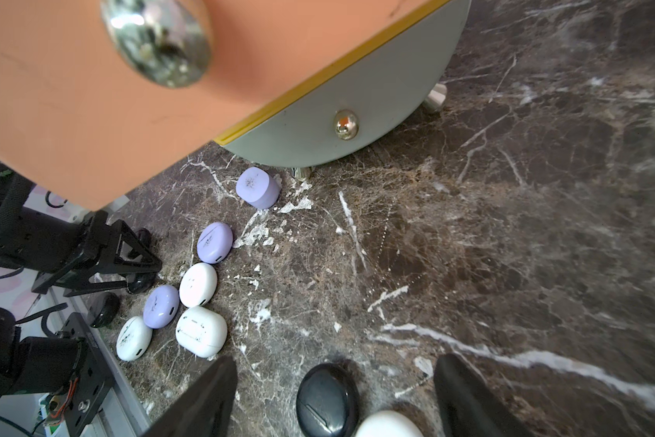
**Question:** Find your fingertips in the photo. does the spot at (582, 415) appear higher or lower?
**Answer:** lower

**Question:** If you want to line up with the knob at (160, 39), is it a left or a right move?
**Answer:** left

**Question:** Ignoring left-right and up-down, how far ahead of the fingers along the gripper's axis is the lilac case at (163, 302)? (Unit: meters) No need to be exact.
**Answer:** 0.18 m

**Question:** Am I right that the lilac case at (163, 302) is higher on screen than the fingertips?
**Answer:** yes

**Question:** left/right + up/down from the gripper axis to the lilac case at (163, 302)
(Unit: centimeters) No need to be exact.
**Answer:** 21 cm to the left, 13 cm down

